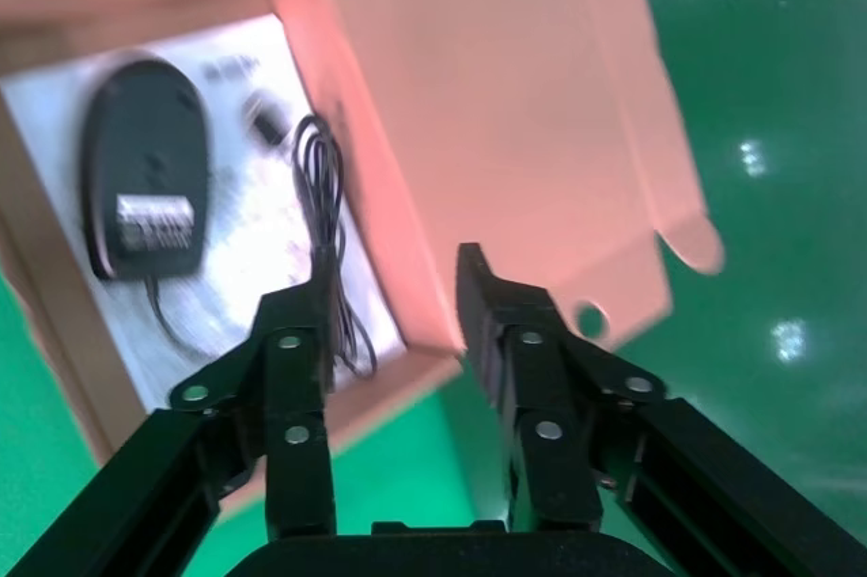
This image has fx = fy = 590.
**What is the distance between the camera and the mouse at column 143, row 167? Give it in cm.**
29.3 cm

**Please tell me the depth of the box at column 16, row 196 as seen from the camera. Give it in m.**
0.279 m

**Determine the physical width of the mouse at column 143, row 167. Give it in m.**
0.061 m

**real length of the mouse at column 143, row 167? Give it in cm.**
11.1 cm

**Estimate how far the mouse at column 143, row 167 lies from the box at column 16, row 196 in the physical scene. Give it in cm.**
5.9 cm

